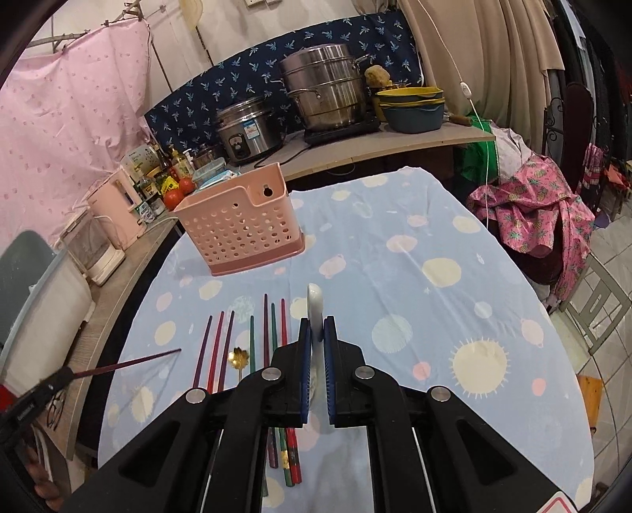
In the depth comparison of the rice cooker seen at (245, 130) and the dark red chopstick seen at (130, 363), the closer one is the dark red chopstick.
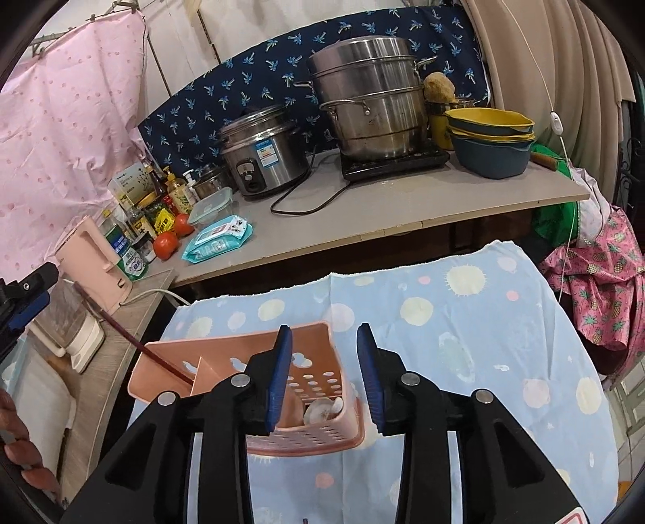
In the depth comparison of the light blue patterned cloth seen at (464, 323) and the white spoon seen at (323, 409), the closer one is the white spoon.
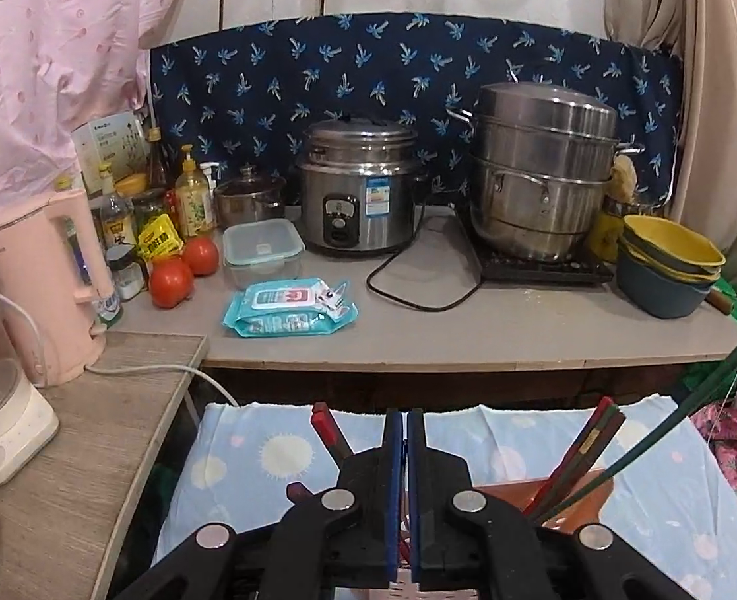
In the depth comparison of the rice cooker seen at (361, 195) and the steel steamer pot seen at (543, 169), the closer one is the steel steamer pot.
